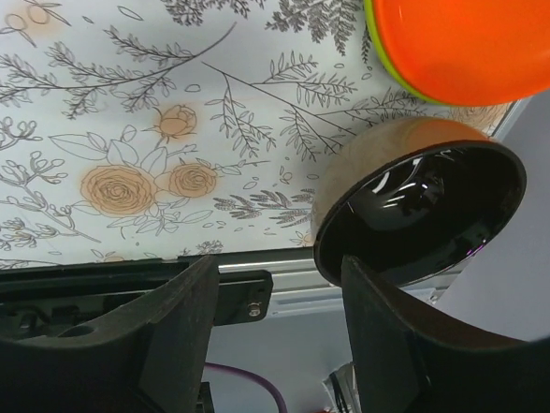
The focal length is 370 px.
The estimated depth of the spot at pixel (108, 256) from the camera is 245 mm.
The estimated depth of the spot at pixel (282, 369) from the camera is 467 mm.
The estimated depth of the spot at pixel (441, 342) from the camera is 61 mm.
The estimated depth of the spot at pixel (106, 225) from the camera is 225 mm.
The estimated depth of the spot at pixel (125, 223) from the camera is 227 mm.
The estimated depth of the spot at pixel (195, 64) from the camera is 166 mm.
